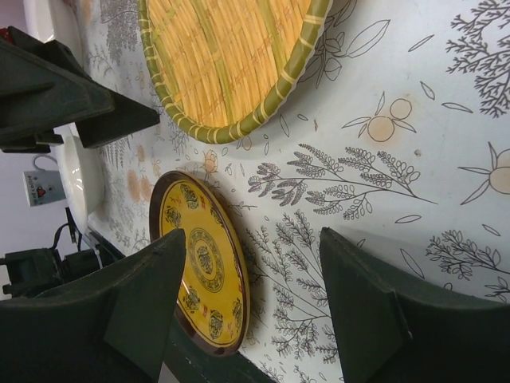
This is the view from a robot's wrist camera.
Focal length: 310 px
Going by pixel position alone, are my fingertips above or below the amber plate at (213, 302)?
The fingertips appear above the amber plate at (213, 302) in the picture.

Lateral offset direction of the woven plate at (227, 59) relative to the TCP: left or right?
The answer is left.

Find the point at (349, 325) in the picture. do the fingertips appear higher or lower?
In the picture, the fingertips appear higher than the point at (349, 325).

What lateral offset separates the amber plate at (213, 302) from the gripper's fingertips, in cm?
About 3.4 centimetres to the left, I think.

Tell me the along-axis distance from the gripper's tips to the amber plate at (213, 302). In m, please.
Approximately 0.018 metres.

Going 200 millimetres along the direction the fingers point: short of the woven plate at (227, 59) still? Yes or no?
no

